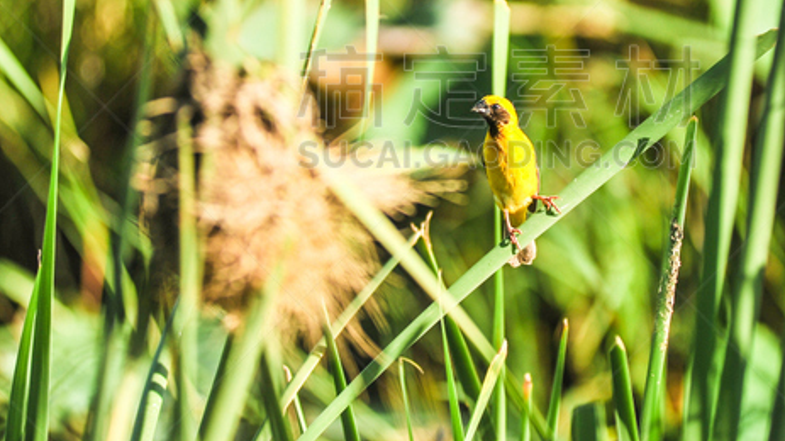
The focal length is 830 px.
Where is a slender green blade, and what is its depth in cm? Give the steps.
Position in the image: (667, 289)
Edges: (646, 438), (694, 119)
Apparent span = √((694 - 646)² + (438 - 119)²) = 323 px
Real span ≈ 23.7 cm
Depth = focal length · real span / apparent span = 830 · 23.7 / 323 = 60.9 cm
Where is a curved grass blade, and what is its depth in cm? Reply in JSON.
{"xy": [529, 229], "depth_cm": 65.6}
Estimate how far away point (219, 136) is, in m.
0.562
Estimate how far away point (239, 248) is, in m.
0.549
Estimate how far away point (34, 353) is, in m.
0.632
